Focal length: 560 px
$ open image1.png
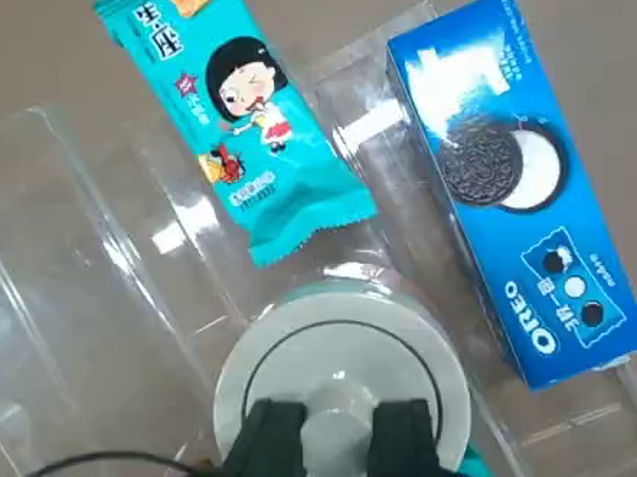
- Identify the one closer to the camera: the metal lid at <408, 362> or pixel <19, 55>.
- the metal lid at <408, 362>
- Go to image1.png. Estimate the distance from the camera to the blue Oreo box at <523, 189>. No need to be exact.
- around 24 cm
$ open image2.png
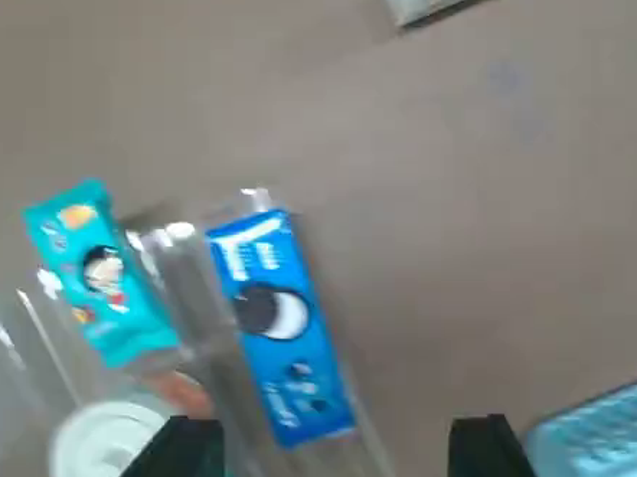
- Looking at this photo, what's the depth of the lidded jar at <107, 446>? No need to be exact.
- around 34 cm
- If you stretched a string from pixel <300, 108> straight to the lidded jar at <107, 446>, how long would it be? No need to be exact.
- around 30 cm
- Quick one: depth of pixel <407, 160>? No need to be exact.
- around 49 cm
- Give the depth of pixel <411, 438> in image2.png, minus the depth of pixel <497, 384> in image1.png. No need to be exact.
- 17 cm
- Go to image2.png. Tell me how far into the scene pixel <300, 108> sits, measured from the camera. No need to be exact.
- around 50 cm
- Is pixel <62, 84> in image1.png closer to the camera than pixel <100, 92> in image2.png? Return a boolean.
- true
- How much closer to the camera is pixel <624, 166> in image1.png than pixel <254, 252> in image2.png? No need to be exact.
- 10 cm
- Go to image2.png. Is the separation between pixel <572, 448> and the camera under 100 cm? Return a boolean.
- true
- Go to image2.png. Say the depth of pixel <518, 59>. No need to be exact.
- around 48 cm
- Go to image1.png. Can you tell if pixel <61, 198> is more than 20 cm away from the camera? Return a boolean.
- true
